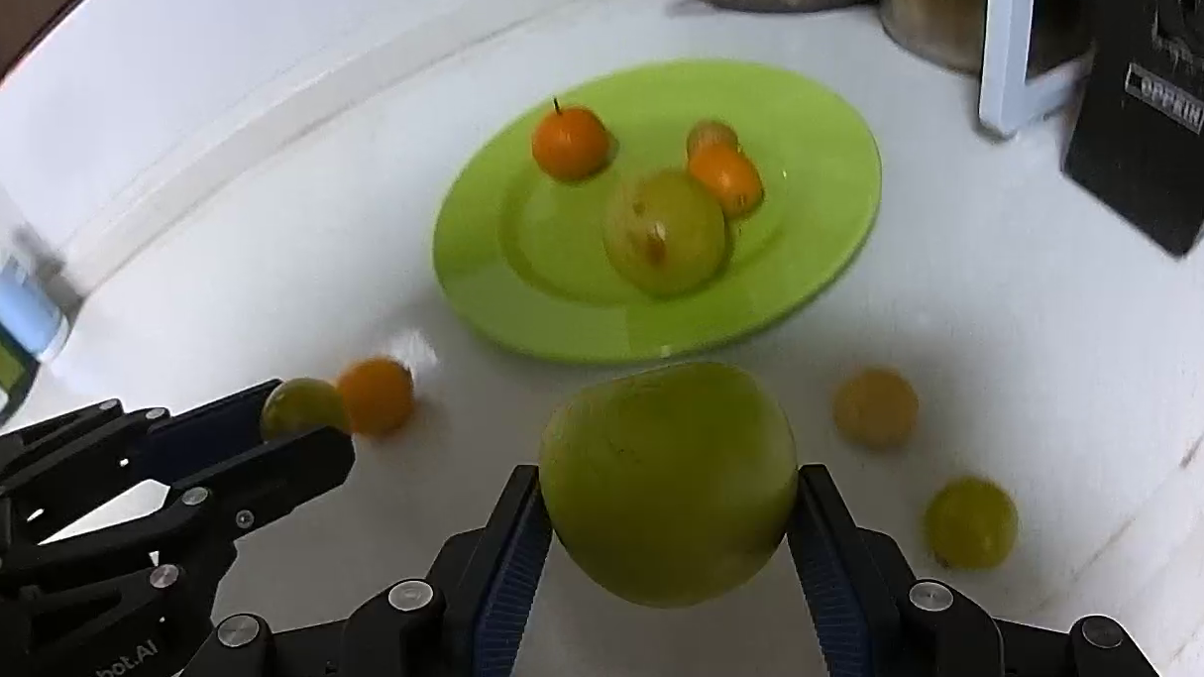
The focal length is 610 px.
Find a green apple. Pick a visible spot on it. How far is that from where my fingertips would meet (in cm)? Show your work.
Where the fingertips would meet: at (673, 480), depth ≈ 12.9 cm
Green apple: at (668, 475), depth ≈ 9.4 cm
Forward = object depth - fingertip depth = 9.4 - 12.9 = -3.5 cm
Right of the fingertips ≈ -0.1 cm
Down from the fingertips ≈ -1.1 cm
Total distance = √(forward² + right² + down²) = √((-3.5)² + (-0.1)² + (-1.1)²) = 3.7 cm
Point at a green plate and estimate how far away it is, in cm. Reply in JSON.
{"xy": [524, 270], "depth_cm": 27.7}
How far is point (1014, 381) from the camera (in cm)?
20.0
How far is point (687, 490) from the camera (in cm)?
9.3
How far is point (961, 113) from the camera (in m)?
0.306
